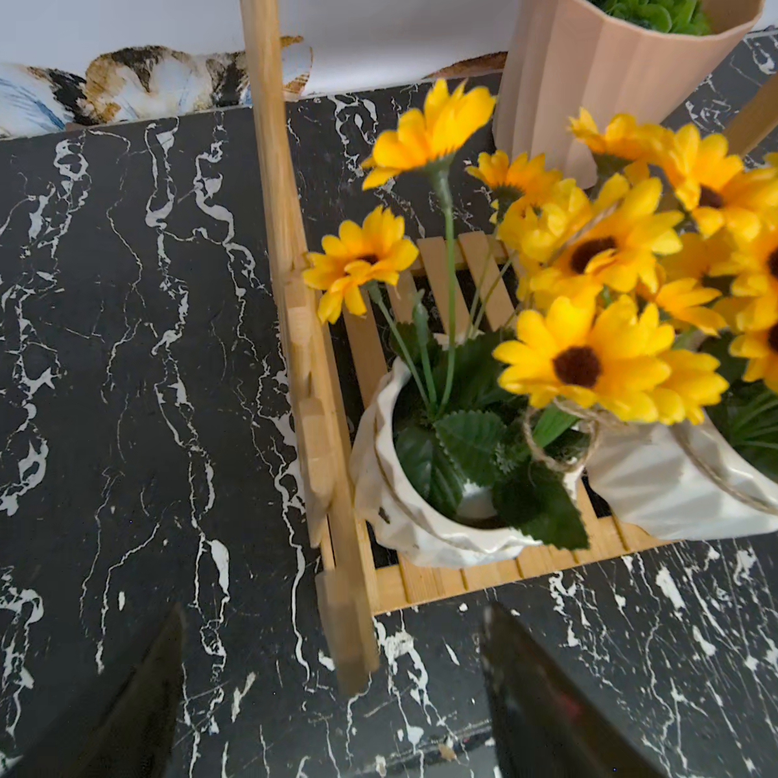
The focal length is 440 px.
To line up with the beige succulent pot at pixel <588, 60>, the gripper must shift right.
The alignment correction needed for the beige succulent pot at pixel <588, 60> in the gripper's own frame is 15.2 cm right and 13.0 cm up.
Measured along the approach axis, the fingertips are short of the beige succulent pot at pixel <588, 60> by 25.0 cm.
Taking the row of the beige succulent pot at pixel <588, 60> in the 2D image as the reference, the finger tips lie below it.
